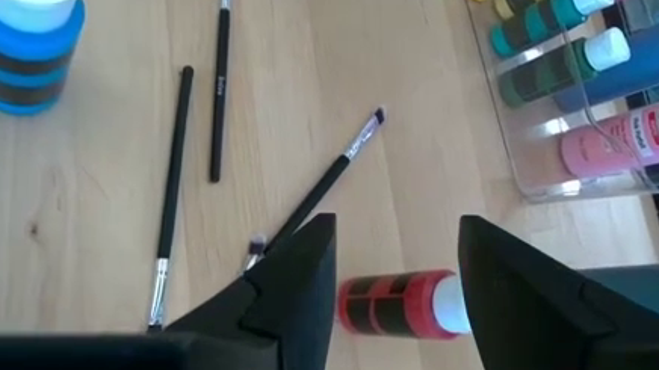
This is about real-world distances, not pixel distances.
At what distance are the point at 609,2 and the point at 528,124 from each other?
0.119 metres

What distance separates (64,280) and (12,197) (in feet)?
0.139

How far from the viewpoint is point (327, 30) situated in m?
0.333

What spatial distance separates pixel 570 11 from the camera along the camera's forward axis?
0.369 metres

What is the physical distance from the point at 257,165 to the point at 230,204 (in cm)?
2.8

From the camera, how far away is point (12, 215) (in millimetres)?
220

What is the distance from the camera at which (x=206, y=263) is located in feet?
0.852

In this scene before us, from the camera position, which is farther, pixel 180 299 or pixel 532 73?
pixel 532 73

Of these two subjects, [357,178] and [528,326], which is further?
[357,178]

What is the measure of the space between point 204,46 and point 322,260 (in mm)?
230

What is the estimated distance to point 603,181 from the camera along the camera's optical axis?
430 millimetres

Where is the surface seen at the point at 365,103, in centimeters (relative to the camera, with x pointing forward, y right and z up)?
(33.9, 2.5, 5.7)

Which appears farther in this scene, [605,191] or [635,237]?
[635,237]

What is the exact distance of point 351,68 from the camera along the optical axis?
1.109ft

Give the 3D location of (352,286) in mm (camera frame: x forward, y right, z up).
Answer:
(290, 14, -58)

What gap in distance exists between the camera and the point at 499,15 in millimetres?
413

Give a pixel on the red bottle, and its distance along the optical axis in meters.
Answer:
(396, 304), 0.250 meters

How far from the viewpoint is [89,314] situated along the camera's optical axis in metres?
0.228
